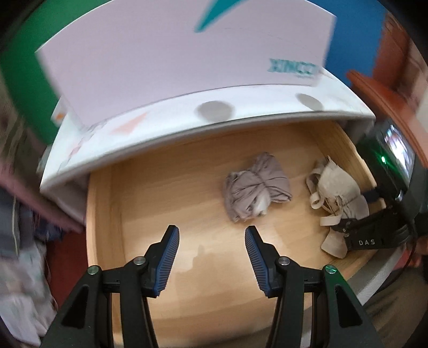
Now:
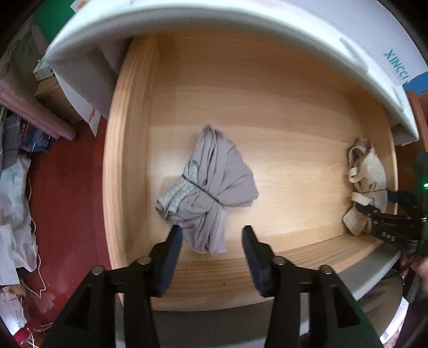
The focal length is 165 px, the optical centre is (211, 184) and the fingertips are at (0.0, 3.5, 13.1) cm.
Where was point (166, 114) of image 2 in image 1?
[131, 211]
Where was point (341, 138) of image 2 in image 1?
[298, 172]
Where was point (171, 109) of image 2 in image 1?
[137, 206]
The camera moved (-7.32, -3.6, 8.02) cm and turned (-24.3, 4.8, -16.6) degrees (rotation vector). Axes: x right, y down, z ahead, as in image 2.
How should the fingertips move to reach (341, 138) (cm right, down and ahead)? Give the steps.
In image 1: (298, 172)
Lens distortion: too large to triangulate
Depth ≈ 18.3 cm
Right of the camera ≈ 19.7 cm
Down from the camera ≈ -6.9 cm
Offset = (right, down, depth) - fingertips = (19.7, -6.9, 18.3) - (0.0, 3.5, 13.1) = (19.7, -10.4, 5.2) cm
Would closing now pinch that exact spot? no
